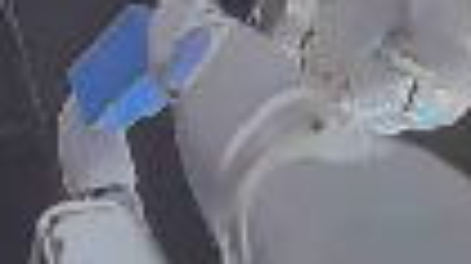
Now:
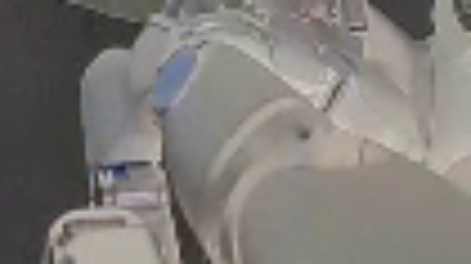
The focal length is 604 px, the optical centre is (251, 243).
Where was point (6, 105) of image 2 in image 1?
[78, 43]
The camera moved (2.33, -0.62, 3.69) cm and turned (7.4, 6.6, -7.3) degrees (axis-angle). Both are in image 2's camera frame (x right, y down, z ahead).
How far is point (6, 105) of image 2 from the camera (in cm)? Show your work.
Match in image 1: (78, 43)
Lens distortion: too large to triangulate
Depth by eye: about 88.2 cm
